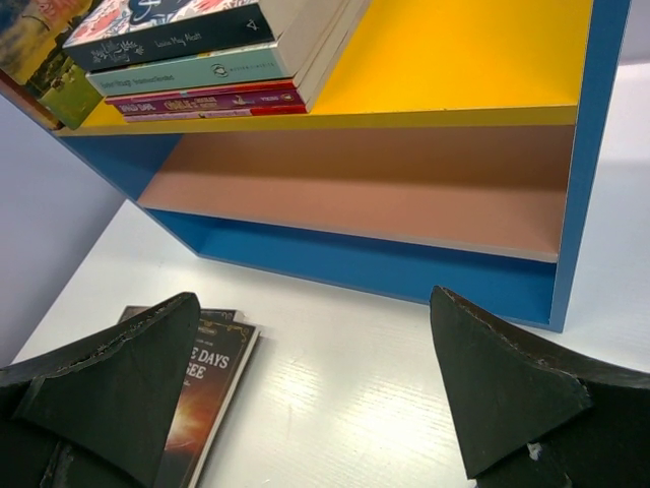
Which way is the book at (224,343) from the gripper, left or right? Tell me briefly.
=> My answer: left.
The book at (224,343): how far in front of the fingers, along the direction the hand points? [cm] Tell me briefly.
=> 14.1 centimetres.
